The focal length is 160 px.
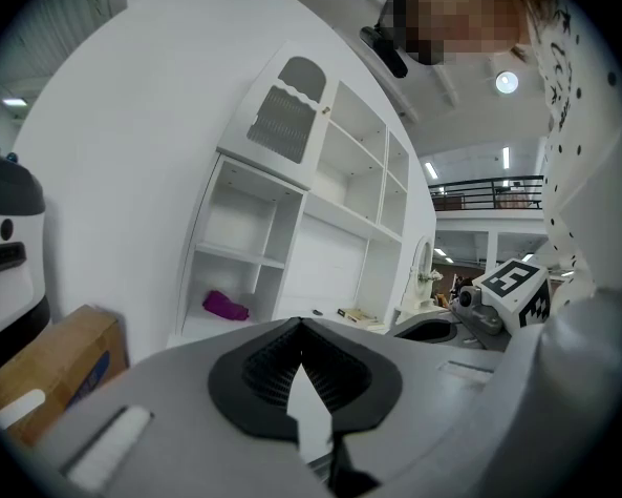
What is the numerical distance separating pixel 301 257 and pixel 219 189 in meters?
0.48

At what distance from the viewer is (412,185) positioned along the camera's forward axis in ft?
4.92

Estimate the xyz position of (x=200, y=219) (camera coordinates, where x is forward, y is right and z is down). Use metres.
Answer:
(0.330, -0.267, -0.071)

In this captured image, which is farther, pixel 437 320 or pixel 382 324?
pixel 382 324

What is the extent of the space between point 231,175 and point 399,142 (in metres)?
1.00

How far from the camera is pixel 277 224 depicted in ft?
1.95

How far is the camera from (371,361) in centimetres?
5.2

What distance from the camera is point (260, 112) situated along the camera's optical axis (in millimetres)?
360

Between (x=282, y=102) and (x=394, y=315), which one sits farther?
(x=394, y=315)

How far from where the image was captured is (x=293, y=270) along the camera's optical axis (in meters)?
0.77

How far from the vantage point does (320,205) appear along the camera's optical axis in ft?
1.97

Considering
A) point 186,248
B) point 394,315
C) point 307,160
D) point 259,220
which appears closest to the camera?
point 186,248

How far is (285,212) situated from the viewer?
560 millimetres

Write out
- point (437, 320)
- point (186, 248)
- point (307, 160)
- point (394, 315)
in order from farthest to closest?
1. point (394, 315)
2. point (307, 160)
3. point (186, 248)
4. point (437, 320)

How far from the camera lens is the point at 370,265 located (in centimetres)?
100.8

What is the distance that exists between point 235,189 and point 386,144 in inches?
32.33

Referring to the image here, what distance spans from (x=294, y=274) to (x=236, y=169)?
0.54 metres

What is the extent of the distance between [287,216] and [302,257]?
305mm

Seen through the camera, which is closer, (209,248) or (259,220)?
(209,248)

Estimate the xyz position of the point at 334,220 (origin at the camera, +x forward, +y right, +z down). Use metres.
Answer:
(0.766, 0.114, -0.141)

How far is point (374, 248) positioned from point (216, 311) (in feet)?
3.10

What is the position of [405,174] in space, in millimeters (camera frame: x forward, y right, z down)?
(903, 626, -478)

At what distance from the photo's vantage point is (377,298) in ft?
3.03
